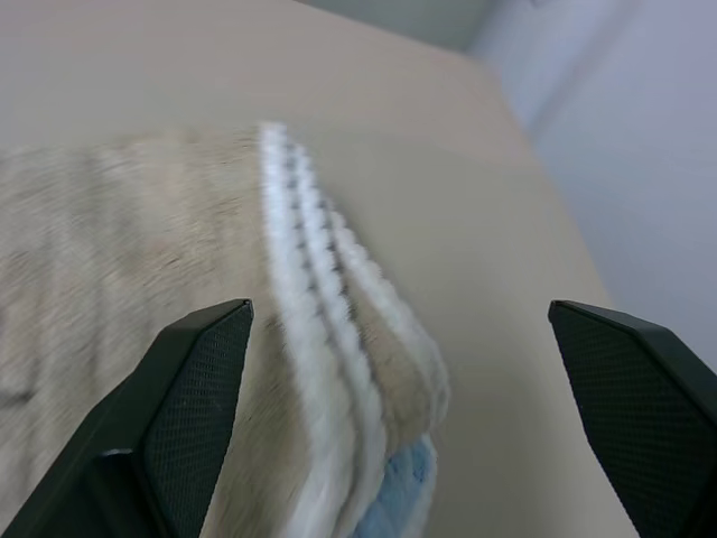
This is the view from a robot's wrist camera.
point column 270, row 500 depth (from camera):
10.7 cm
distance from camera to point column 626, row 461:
7.4 cm
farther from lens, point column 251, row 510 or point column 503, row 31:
point column 503, row 31
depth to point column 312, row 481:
10.6 cm
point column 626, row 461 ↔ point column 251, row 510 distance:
8.2 cm
